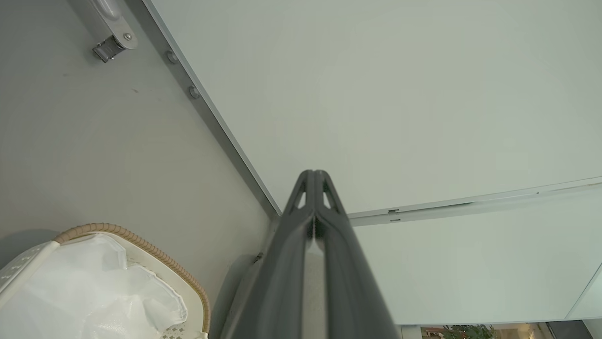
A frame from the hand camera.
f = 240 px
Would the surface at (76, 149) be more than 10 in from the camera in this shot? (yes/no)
yes
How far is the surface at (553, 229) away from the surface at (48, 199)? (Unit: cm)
140.1 cm
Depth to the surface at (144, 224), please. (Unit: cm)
53.4 cm
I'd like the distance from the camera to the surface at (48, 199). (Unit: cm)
38.8 cm
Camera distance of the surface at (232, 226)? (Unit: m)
0.804 m
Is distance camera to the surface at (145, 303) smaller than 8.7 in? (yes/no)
no
